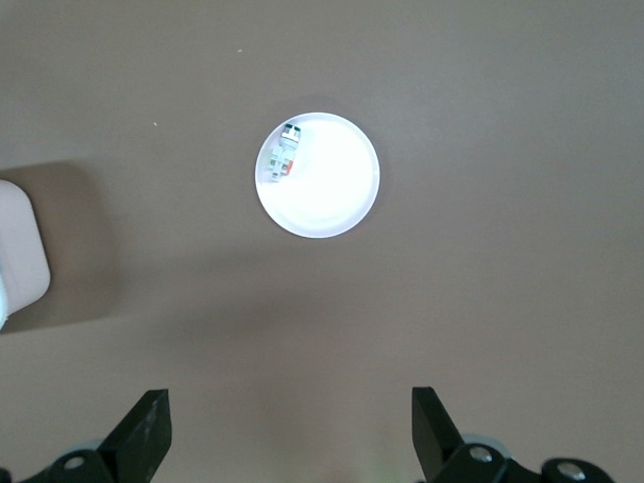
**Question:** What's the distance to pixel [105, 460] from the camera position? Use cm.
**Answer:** Around 11.1 centimeters.

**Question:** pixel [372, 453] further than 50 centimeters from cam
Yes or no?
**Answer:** Yes.

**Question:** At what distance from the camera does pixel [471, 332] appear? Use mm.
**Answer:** Around 661 millimeters.

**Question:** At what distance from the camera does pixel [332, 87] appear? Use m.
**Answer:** Around 0.607 meters.

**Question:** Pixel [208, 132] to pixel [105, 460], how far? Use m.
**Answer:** Around 0.566 meters.

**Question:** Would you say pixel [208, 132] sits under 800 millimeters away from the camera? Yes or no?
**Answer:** Yes.

